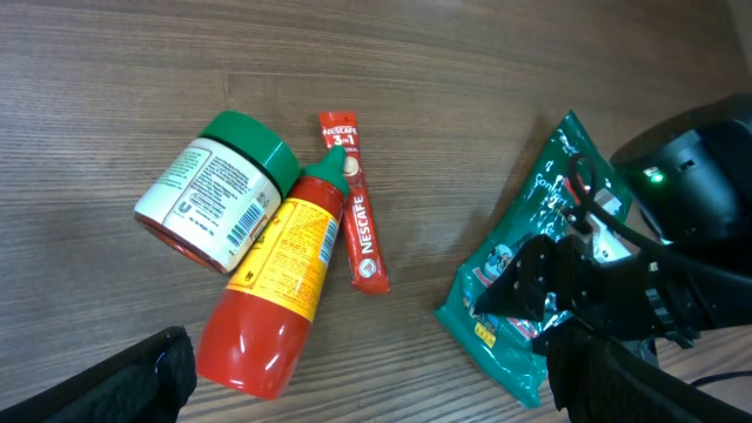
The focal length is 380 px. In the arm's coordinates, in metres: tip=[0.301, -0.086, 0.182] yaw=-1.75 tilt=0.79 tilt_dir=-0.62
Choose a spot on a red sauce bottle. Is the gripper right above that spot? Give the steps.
Red sauce bottle: pixel (254, 336)
Spot straight below the gripper: (277, 323)
Error right in the picture ~ -0.012 m
Error up in the picture ~ -0.007 m
Picture right, in the arm's axes = (cos(yaw), sin(yaw)) = (cos(-1.75), sin(-1.75)) = (-0.178, -0.984)
Picture up, in the arm's axes = (-sin(yaw), cos(yaw)) = (0.984, -0.178)
Move = error right * picture right + error up * picture up = -0.012 * (-0.178, -0.984) + (-0.007) * (0.984, -0.178) = (-0.005, 0.013) m
New position = tip + move = (0.301, -0.086) + (-0.005, 0.013) = (0.296, -0.073) m
Distance to move = sqrt((-0.005)**2 + 0.013**2) = 0.014 m
Lined up (within 0.02 m)? 0.014 < 0.02, so yes
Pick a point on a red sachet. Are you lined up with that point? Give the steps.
Red sachet: pixel (337, 121)
Spot straight below the gripper: (277, 323)
Error right in the picture ~ 0.045 m
Error up in the picture ~ 0.159 m
Picture right, in the arm's axes = (cos(yaw), sin(yaw)) = (cos(-1.75), sin(-1.75)) = (-0.178, -0.984)
Picture up, in the arm's axes = (-sin(yaw), cos(yaw)) = (0.984, -0.178)
Move = error right * picture right + error up * picture up = 0.045 * (-0.178, -0.984) + 0.159 * (0.984, -0.178) = (0.148, -0.073) m
New position = tip + move = (0.301, -0.086) + (0.148, -0.073) = (0.449, -0.159) m
Distance to move = sqrt(0.148**2 + (-0.073)**2) = 0.165 m
Lined up (within 0.02 m)? 0.165 >= 0.02, so no
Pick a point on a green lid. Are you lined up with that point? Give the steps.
Green lid: pixel (233, 128)
Spot straight below the gripper: (277, 323)
Error right in the picture ~ -0.035 m
Error up in the picture ~ 0.111 m
Picture right, in the arm's axes = (cos(yaw), sin(yaw)) = (cos(-1.75), sin(-1.75)) = (-0.178, -0.984)
Picture up, in the arm's axes = (-sin(yaw), cos(yaw)) = (0.984, -0.178)
Move = error right * picture right + error up * picture up = -0.035 * (-0.178, -0.984) + 0.111 * (0.984, -0.178) = (0.115, 0.015) m
New position = tip + move = (0.301, -0.086) + (0.115, 0.015) = (0.416, -0.071) m
Distance to move = sqrt(0.115**2 + 0.015**2) = 0.116 m
Lined up (within 0.02 m)? 0.116 >= 0.02, so no
